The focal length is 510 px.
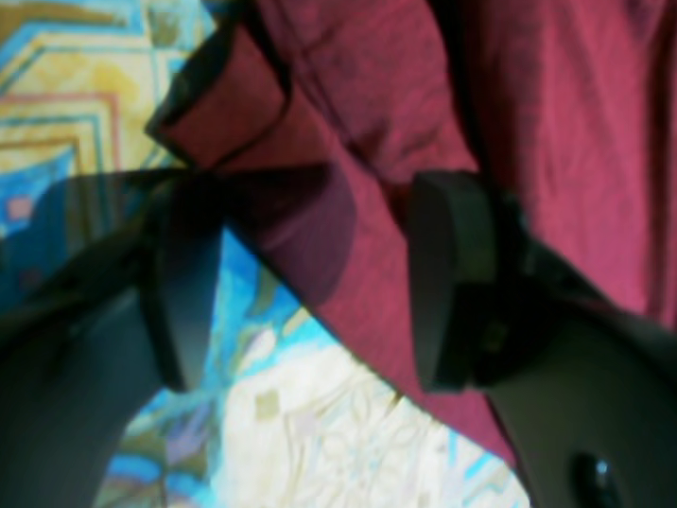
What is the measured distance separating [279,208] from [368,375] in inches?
2.49

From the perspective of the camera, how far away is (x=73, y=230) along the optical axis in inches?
3.87

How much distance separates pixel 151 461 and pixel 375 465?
0.253 feet

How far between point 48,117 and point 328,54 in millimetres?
63

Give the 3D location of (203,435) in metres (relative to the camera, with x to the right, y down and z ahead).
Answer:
(-0.032, 0.043, 0.124)

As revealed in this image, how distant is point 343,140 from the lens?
13.6 centimetres

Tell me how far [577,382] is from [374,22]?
0.096 metres

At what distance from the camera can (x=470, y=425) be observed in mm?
193

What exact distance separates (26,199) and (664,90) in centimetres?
29.0

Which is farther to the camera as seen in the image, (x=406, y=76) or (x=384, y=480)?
(x=384, y=480)

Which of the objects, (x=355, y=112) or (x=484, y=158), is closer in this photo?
(x=355, y=112)

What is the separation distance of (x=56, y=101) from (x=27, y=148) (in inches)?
0.40

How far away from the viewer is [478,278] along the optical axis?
0.268 ft

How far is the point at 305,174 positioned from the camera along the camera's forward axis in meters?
0.128

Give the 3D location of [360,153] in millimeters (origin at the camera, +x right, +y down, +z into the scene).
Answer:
(6, -27, 140)

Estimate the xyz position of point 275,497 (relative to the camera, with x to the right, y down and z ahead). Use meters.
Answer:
(-0.017, 0.066, 0.141)

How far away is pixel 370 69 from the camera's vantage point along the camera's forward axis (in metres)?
0.130

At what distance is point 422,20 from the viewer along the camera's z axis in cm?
13.5

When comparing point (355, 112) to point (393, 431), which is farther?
point (393, 431)

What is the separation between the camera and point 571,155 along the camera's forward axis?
0.717ft

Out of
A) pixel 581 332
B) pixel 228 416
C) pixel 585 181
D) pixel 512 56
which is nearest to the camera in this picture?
pixel 581 332

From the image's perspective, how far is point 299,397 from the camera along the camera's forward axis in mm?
142

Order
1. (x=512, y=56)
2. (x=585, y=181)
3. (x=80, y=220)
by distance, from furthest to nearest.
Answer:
(x=585, y=181) > (x=512, y=56) > (x=80, y=220)
